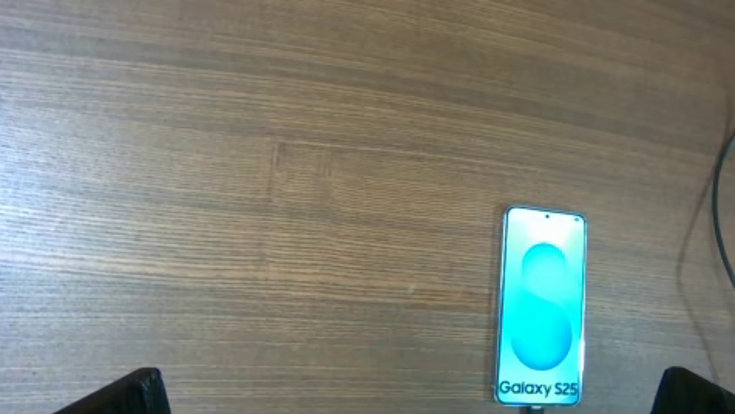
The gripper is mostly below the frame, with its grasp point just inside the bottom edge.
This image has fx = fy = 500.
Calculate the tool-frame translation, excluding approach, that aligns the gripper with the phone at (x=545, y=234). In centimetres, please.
Shift 10.0 cm right and 10.8 cm down.
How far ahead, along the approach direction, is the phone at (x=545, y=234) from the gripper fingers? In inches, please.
Around 10.6 in to go.
